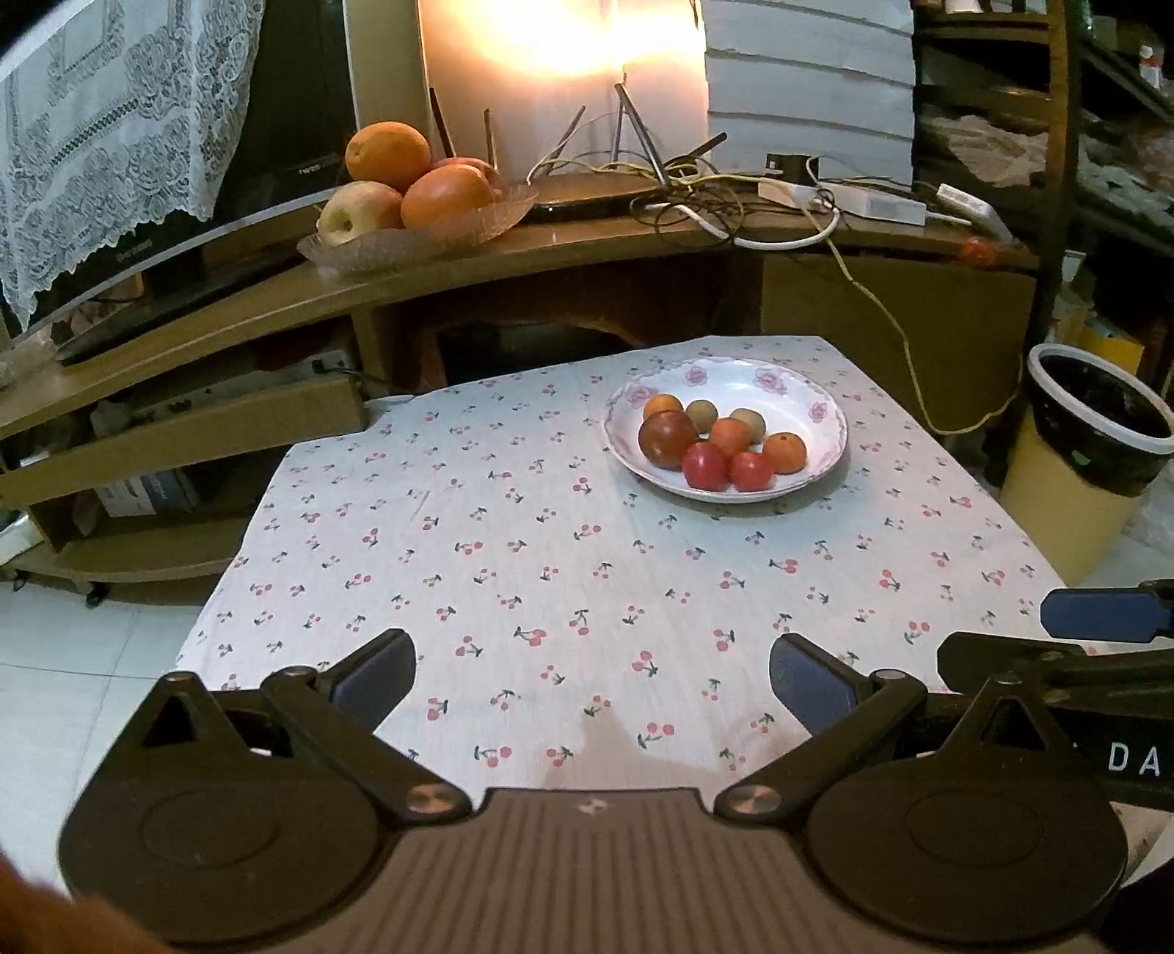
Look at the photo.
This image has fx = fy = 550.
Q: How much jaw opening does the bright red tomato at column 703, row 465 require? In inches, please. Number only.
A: 1.2
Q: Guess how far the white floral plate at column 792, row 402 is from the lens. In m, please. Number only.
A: 0.416
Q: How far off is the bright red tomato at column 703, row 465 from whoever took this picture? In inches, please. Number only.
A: 13.7
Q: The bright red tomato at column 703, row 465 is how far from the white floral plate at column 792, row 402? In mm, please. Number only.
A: 128
